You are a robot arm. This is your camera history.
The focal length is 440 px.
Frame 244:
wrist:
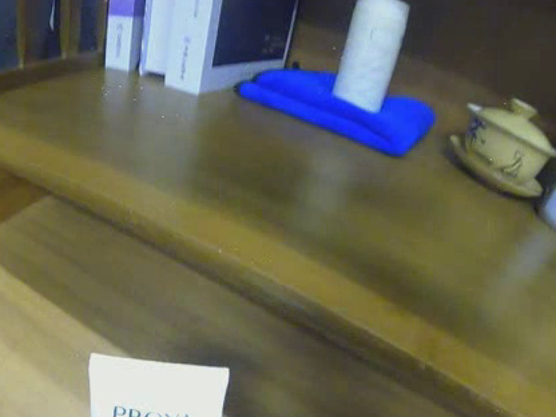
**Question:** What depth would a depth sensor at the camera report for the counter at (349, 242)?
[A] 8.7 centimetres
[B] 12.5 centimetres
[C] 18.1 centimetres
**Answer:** [C]

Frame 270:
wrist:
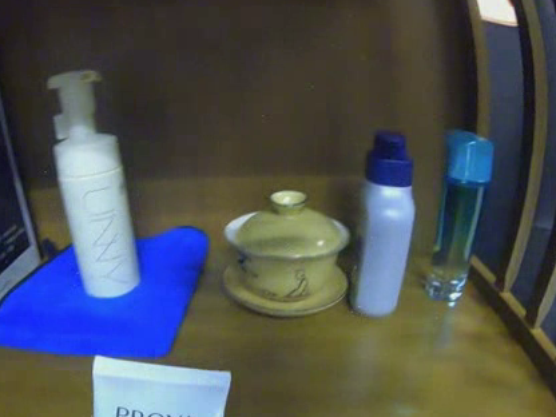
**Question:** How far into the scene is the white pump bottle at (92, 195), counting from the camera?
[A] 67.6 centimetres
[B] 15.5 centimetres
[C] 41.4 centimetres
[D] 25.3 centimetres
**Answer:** [D]

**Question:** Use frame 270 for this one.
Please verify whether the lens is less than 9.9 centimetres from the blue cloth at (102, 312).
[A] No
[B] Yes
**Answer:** [A]

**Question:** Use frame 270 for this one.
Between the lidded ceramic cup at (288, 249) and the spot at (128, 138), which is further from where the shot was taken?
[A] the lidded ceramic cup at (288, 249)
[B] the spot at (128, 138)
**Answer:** [B]

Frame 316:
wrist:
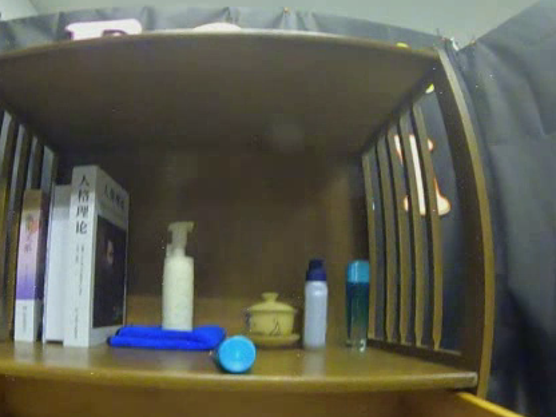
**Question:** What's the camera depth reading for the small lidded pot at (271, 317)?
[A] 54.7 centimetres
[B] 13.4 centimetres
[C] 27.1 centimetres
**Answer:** [A]

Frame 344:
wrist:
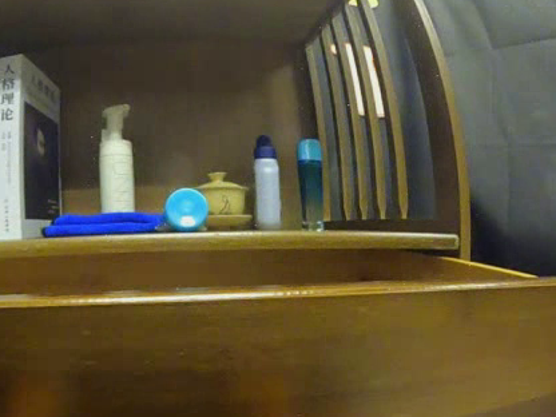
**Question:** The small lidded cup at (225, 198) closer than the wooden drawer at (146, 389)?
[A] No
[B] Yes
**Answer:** [A]

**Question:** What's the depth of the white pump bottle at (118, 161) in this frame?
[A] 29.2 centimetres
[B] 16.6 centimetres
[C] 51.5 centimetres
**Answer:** [C]

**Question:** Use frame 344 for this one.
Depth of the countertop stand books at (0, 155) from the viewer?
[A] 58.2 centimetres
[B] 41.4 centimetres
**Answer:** [B]

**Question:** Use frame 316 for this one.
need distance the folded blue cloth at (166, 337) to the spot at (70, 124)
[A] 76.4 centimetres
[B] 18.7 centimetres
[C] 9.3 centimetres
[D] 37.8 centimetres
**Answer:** [D]

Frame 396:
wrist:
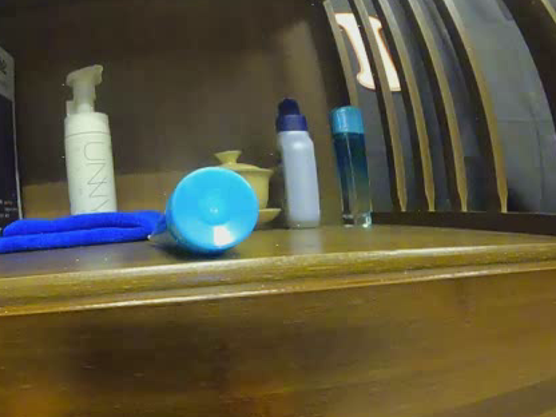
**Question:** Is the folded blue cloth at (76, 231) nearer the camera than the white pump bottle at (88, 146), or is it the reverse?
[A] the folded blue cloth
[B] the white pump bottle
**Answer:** [A]

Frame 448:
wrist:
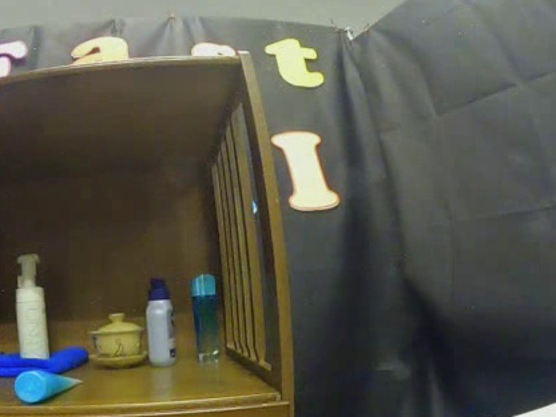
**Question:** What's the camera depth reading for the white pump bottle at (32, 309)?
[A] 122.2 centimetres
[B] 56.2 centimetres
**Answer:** [B]

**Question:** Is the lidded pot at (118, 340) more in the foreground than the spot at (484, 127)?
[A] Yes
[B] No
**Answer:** [A]

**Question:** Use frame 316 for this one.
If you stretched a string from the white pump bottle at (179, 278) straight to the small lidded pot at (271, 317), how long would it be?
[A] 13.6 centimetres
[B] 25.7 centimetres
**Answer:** [A]

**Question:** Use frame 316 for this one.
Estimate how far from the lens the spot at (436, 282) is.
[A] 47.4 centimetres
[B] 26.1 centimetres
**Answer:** [A]

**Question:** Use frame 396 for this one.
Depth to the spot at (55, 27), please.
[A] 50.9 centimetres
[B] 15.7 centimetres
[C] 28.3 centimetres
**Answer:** [A]

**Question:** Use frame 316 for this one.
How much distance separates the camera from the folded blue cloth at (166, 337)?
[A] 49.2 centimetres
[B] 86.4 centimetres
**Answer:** [A]

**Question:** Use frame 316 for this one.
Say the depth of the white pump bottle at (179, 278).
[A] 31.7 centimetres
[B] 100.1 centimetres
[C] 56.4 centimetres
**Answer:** [C]

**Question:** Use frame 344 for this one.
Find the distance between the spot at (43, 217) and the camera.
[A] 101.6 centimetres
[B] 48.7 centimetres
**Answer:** [B]

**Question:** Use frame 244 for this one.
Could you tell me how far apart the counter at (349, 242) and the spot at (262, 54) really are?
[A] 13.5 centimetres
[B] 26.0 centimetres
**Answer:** [B]

